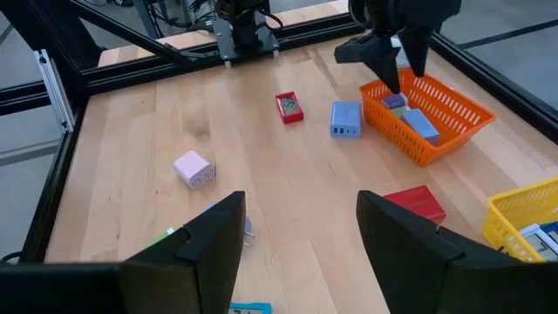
If the camera pans steadily, which direction, left or right, keeps the orange bin located at column 456, row 114 in view the longest?
[1] right
[2] left
[1] right
If the image were mirrored left to right before planning, on which side, right or left, would the orange bin located at column 456, row 114 appear?
[1] right
[2] left
[2] left
If the red block located at column 415, row 199 were moved slightly rightward in the frame, would it get farther from the red clock located at column 291, row 112 in the image?
[1] yes
[2] no
[1] yes
Turn the photo upside down with a half-turn. Is the red block located at column 415, row 199 then to the right or left of the red clock located at column 291, row 112?
[1] right
[2] left
[2] left
